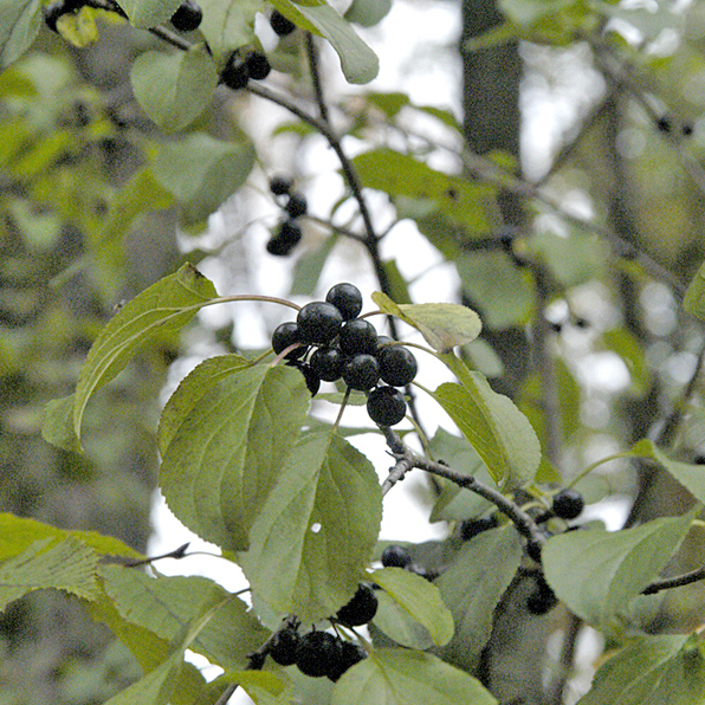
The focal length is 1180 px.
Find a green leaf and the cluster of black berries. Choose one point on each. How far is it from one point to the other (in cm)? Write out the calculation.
Green leaf: pixel (315, 529), depth: about 21.5 cm
Cluster of black berries: pixel (348, 353), depth: about 22.5 cm
Offset across the image: about 3.3 cm
Depth offset = 22.5 - 21.5 = 1.0 cm
Straight-line distance = sqrt(offset across the image^2 + depth offset^2) = sqrt(3.3^2 + 1.0^2) = 3.4 cm
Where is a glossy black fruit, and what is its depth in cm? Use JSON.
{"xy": [317, 654], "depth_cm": 23.1}
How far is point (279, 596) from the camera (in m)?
0.206
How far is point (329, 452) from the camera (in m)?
0.223
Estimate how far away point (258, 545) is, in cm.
21.2
